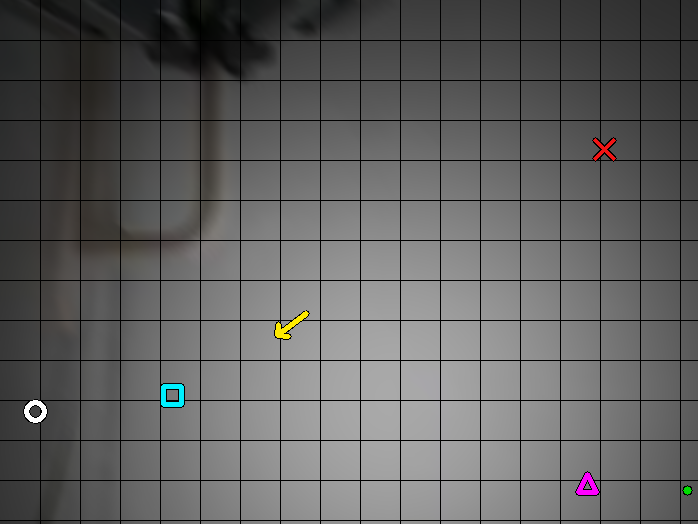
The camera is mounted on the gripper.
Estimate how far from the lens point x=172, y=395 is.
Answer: 55.4 cm
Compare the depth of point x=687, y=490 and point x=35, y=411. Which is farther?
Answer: point x=687, y=490
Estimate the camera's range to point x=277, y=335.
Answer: 56.8 cm
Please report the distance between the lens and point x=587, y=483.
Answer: 58.0 cm
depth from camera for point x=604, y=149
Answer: 61.1 cm
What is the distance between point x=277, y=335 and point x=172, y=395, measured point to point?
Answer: 8.9 cm
